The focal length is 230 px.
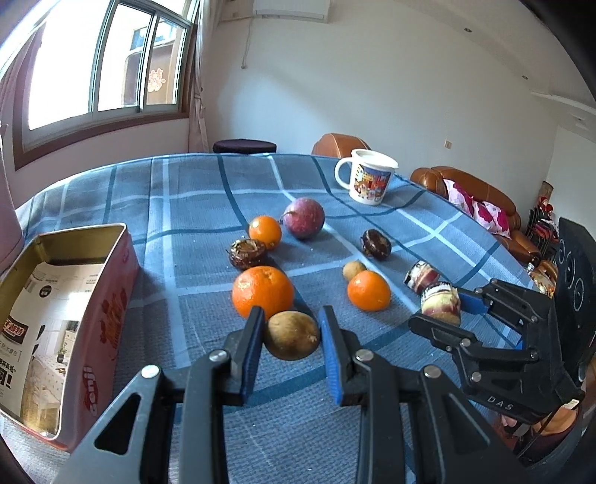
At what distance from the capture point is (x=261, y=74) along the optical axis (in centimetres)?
183.3

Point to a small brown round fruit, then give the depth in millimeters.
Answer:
(292, 339), 101 millimeters

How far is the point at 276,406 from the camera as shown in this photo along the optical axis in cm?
11.7

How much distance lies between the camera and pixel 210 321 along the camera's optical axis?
161mm

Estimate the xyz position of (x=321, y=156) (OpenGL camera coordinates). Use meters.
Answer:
(0.070, 0.229, -0.496)

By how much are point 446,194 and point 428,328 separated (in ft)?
8.230

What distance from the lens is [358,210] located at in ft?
1.319

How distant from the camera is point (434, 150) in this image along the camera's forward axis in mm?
2156

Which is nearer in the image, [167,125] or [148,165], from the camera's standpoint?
[148,165]

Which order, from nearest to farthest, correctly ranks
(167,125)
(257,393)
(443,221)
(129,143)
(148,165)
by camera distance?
1. (257,393)
2. (148,165)
3. (443,221)
4. (129,143)
5. (167,125)

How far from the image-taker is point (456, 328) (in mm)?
120

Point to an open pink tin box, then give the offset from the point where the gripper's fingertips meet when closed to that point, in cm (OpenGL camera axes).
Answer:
(111, 298), offset (-13.3, 0.3, 0.3)

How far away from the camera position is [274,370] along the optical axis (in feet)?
0.455

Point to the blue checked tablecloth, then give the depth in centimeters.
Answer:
[194,208], 30.3 centimeters

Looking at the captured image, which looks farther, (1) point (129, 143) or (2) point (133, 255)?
(1) point (129, 143)

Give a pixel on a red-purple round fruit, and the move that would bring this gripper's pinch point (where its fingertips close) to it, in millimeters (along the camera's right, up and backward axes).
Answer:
(304, 218), offset (15, 77, -130)

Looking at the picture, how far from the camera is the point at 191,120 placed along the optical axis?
1.870 m

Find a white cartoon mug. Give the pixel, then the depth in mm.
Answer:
(367, 181), 408 mm

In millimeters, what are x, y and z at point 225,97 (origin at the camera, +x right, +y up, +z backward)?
(-720, 1712, -1975)

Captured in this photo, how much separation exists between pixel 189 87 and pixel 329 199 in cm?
222.1

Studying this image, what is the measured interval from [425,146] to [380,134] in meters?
0.609

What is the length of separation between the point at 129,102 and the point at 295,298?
187.4 cm
